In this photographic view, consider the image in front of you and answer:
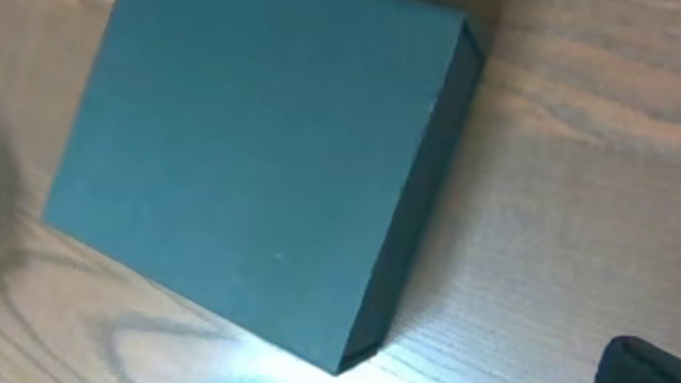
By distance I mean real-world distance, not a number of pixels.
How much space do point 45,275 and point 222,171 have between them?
22.1cm

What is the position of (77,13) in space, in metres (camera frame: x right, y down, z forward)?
(-0.202, -0.137, 0.503)

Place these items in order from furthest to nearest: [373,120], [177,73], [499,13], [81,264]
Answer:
[81,264], [499,13], [177,73], [373,120]

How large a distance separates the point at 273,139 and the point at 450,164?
111 millimetres

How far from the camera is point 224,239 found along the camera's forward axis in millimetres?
359

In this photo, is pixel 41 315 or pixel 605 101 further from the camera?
pixel 41 315

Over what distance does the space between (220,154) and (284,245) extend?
0.198ft

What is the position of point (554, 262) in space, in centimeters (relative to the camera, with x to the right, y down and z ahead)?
(11.1, 3.7, 38.7)

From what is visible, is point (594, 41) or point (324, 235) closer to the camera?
point (324, 235)

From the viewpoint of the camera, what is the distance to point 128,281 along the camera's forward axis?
0.473m

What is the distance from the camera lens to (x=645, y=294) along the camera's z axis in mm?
373

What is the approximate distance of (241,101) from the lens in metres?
0.360

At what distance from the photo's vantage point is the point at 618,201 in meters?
0.379

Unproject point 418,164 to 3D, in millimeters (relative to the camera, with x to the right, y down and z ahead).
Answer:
(36, -13, 341)

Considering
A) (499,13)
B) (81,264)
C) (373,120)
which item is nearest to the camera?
(373,120)

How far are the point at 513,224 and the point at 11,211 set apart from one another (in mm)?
369

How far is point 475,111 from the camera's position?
40.5 cm

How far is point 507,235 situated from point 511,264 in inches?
0.64

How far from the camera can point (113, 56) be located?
0.389 meters

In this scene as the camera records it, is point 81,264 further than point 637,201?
Yes

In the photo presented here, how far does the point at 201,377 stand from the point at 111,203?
13.8 centimetres

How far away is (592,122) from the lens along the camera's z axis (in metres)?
0.385

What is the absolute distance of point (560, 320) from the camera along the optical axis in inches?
15.17
